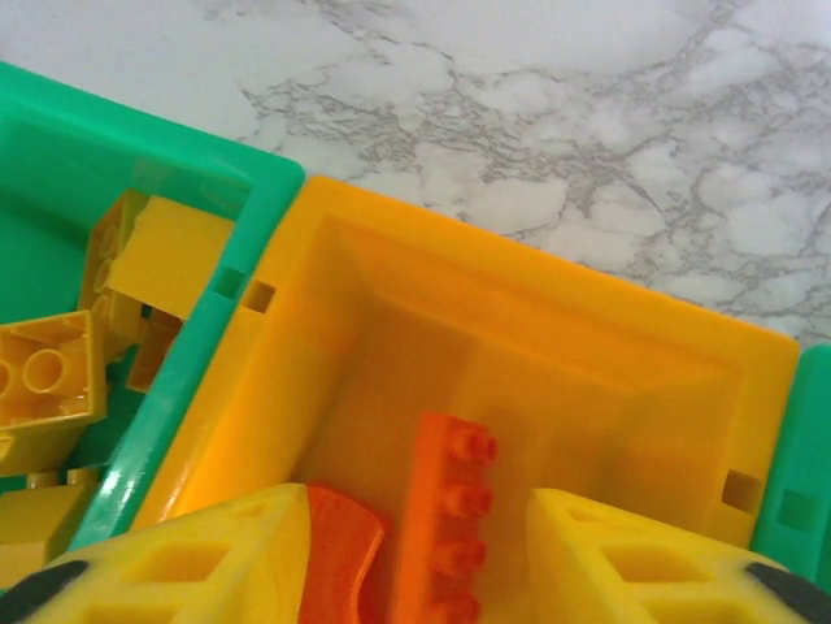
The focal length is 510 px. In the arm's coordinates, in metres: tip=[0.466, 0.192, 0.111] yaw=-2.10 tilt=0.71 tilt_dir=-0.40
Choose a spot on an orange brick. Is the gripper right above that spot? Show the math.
Orange brick: pixel (449, 482)
Spot straight below the gripper: (438, 494)
Gap right in the picture ≈ 0.003 m
Gap up in the picture ≈ 0.003 m
Picture right, in the arm's axes = (cos(yaw), sin(yaw)) = (cos(-2.10), sin(-2.10)) = (-0.505, -0.863)
Picture up, in the arm's axes = (-sin(yaw), cos(yaw)) = (0.863, -0.505)
Move = gap right · picture right + gap up · picture up = 0.003 · (-0.505, -0.863) + 0.003 · (0.863, -0.505) = (0.001, -0.004) m
Target = tip + move = (0.466, 0.192) + (0.001, -0.004) = (0.467, 0.188) m
Distance to move = √(0.001² + (-0.004)²) = 0.004 m
Lined up (within 0.02 m)? 0.004 < 0.02, so yes
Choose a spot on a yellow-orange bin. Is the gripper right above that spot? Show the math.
Yellow-orange bin: pixel (520, 299)
Spot straight below the gripper: (438, 494)
Gap right in the picture ≈ 0.022 m
Gap up in the picture ≈ 0.049 m
Picture right, in the arm's axes = (cos(yaw), sin(yaw)) = (cos(-2.10), sin(-2.10)) = (-0.505, -0.863)
Picture up, in the arm's axes = (-sin(yaw), cos(yaw)) = (0.863, -0.505)
Move = gap right · picture right + gap up · picture up = 0.022 · (-0.505, -0.863) + 0.049 · (0.863, -0.505) = (0.031, -0.044) m
Target = tip + move = (0.466, 0.192) + (0.031, -0.044) = (0.497, 0.148) m
Distance to move = √(0.031² + (-0.044)²) = 0.054 m
Lined up (within 0.02 m)? 0.054 ≥ 0.02, so no
